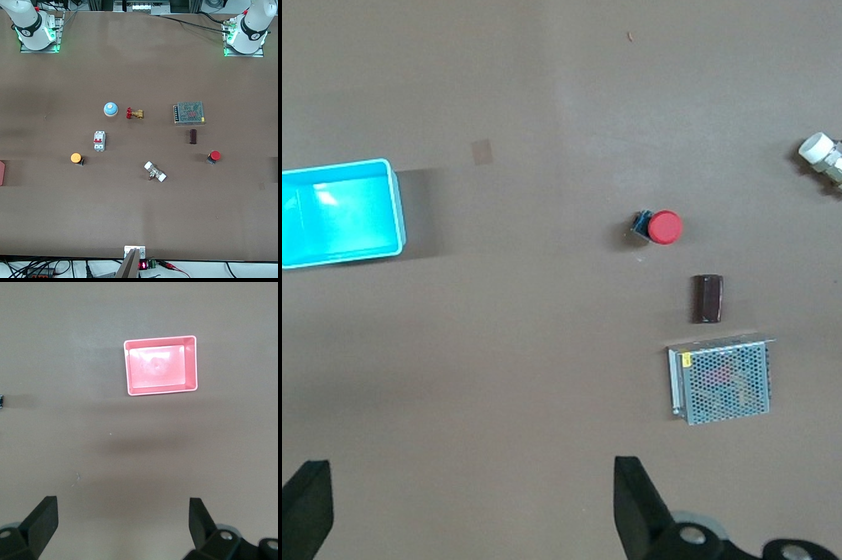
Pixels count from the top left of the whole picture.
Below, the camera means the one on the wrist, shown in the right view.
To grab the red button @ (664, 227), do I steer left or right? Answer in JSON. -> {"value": "right"}
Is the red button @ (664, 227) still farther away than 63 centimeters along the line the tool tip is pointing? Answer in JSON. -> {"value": false}
